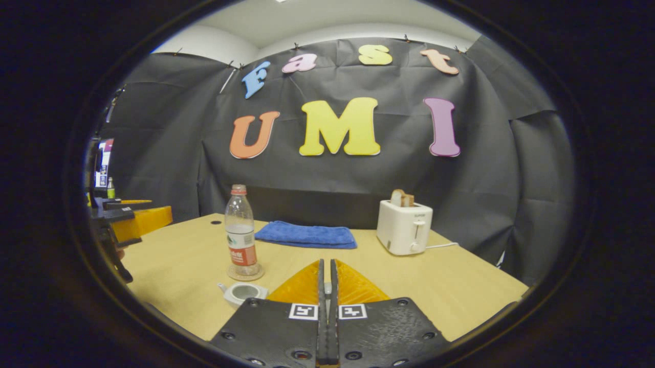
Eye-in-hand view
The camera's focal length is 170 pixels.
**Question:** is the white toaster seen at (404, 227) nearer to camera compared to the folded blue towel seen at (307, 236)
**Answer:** Yes.

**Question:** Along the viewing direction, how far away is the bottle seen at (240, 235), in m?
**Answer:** Approximately 0.315 m.

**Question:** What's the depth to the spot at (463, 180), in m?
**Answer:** Approximately 0.520 m.

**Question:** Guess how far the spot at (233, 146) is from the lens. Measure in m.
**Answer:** Approximately 0.886 m.

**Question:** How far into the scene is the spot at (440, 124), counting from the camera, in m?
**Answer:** Approximately 0.510 m.

